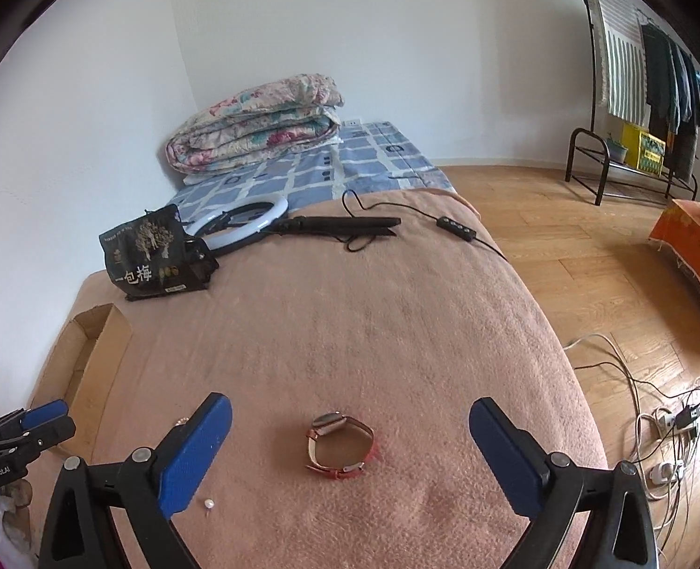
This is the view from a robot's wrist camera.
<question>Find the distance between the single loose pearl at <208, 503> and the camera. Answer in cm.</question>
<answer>18.0 centimetres</answer>
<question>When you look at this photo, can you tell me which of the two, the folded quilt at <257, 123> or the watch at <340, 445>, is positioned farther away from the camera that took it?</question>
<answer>the folded quilt</answer>
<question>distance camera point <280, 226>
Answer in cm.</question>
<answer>50.9 centimetres</answer>
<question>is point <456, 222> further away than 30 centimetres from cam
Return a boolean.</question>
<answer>true</answer>
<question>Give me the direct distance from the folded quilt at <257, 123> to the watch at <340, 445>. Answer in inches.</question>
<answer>44.3 inches</answer>
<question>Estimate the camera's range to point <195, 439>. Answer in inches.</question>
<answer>2.9 inches</answer>
